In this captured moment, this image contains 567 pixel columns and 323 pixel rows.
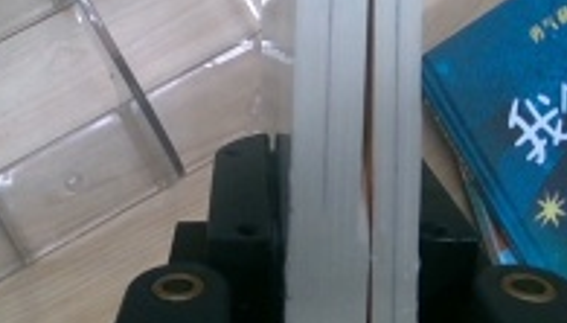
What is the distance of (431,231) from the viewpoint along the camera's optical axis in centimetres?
8.5

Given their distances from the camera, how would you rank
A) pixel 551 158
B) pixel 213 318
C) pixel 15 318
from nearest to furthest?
pixel 213 318
pixel 15 318
pixel 551 158

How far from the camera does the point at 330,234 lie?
7.2cm

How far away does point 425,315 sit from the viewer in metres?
0.083

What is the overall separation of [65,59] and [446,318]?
26.5cm

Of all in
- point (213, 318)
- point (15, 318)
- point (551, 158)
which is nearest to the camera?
point (213, 318)

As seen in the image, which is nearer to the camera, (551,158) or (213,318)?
(213,318)

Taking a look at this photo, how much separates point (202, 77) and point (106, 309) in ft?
0.411

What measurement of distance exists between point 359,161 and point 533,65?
283mm

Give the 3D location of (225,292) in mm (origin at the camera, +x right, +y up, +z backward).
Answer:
(-7, -16, -75)

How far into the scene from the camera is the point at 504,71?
12.69 inches

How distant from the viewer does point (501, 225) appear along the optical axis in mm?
323

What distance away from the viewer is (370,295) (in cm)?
7.3

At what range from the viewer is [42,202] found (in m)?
0.300

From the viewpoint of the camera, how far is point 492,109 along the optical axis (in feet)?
1.050

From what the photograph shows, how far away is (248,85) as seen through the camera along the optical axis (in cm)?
32.3

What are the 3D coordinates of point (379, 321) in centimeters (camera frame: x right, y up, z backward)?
(1.1, -1.8, -7.3)

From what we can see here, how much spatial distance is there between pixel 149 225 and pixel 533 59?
0.210 meters

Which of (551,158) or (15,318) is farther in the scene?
(551,158)

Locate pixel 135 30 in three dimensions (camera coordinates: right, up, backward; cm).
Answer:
(-7.4, 6.5, -31.2)

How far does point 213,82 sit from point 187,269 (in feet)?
0.808

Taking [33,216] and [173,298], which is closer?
[173,298]

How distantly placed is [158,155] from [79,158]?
0.038 m
